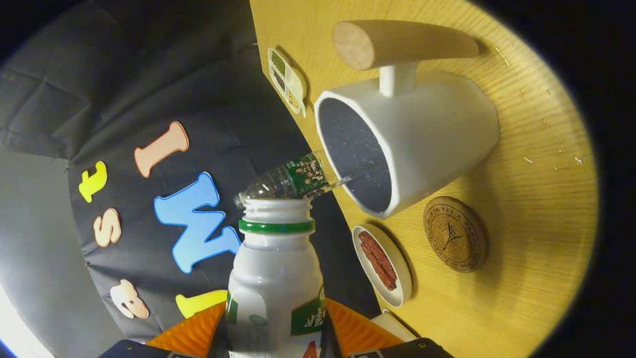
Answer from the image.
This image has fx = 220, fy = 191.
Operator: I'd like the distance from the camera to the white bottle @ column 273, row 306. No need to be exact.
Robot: 0.08 m
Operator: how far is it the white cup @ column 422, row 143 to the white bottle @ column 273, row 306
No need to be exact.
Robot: 0.11 m
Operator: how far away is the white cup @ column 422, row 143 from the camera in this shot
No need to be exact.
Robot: 0.10 m
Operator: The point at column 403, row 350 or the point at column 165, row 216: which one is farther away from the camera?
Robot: the point at column 165, row 216
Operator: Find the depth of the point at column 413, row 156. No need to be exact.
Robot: 0.10 m
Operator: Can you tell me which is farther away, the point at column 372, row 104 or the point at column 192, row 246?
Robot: the point at column 192, row 246
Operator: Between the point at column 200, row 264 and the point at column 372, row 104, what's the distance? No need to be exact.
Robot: 0.77 m
